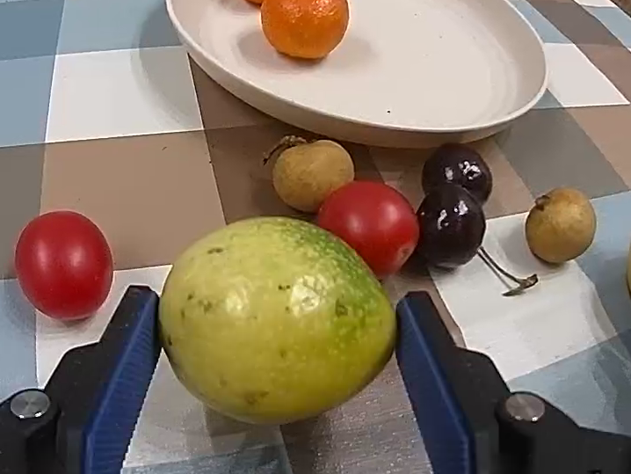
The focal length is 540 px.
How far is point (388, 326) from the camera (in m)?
0.109
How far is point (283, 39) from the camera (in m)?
0.241
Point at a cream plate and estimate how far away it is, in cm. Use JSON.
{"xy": [435, 59], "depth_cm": 27.6}
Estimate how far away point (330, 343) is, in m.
0.101
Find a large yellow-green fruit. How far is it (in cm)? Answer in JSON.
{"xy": [274, 321], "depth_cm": 9.9}
